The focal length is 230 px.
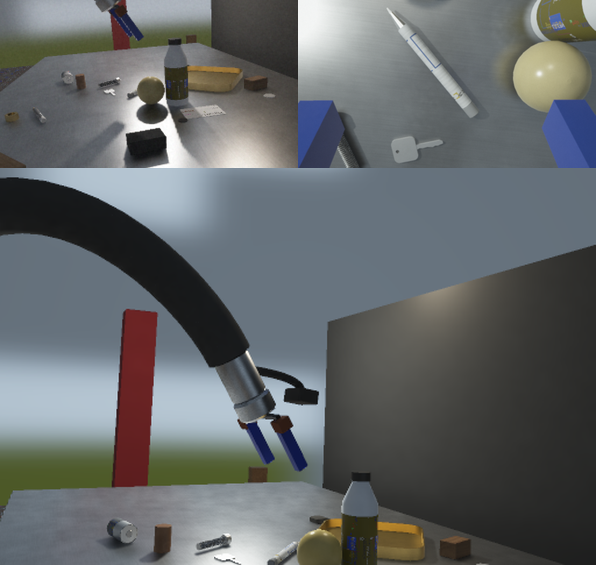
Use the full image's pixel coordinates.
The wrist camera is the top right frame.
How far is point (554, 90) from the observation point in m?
0.191

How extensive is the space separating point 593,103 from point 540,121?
6.2 centimetres

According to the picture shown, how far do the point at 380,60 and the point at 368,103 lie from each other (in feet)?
0.160

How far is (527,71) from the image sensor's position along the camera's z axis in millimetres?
202

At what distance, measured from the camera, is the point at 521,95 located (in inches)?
8.52

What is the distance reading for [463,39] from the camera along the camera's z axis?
9.72 inches

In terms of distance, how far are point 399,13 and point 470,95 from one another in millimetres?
114

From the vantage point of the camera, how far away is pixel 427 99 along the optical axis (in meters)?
0.255

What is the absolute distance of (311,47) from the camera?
244 mm

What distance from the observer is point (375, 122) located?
257 millimetres

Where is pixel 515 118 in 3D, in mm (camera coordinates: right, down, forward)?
(76, 38, 260)

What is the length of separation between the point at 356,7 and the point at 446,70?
0.113 meters

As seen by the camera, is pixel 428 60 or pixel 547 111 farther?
pixel 428 60

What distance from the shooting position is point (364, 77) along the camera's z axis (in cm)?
25.0

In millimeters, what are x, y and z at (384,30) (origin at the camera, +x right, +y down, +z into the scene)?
(-65, -55, 244)

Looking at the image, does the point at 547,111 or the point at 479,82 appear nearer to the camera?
the point at 547,111

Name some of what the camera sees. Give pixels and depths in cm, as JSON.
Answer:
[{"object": "key", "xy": [409, 148], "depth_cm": 25.8}, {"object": "ball", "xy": [551, 75], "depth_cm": 18.9}, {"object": "marker", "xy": [434, 65], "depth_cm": 23.7}, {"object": "bolt", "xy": [346, 154], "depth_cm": 24.7}]

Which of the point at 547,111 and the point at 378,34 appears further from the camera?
the point at 378,34
